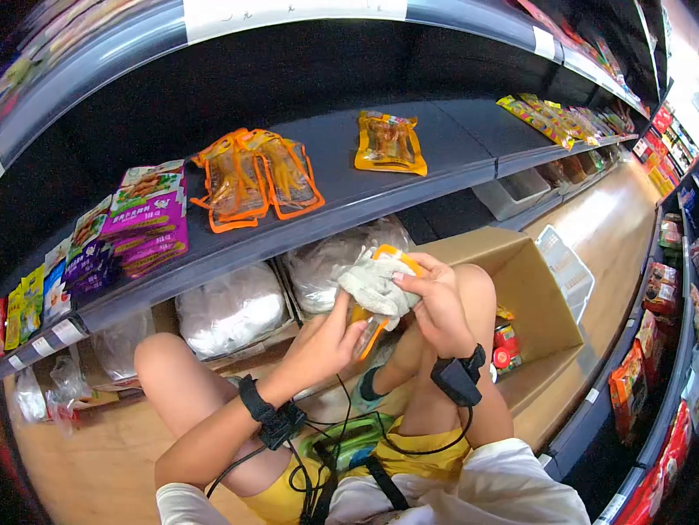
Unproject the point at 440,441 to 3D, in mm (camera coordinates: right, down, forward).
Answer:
(135, 272, 326)

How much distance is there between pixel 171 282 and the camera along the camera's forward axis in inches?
14.25

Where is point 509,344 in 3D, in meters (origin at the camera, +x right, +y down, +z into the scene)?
(0.492, 0.257, 0.699)

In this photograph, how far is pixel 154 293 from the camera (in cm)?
36.6

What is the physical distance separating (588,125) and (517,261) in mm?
954

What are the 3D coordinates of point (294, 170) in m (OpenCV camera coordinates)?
(-0.088, -0.147, 0.406)

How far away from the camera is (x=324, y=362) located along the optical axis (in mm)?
293

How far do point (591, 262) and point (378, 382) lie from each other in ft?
4.25

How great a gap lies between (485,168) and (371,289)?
41.3cm

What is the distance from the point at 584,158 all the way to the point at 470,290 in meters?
1.51

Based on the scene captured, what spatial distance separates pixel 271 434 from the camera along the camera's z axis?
0.870 feet

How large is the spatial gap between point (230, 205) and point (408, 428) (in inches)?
17.46

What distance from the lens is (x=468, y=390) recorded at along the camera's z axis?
10.36 inches

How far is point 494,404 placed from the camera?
295 mm

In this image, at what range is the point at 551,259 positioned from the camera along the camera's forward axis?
977mm

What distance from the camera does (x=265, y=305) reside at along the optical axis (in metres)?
0.51

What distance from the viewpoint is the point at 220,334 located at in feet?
1.60
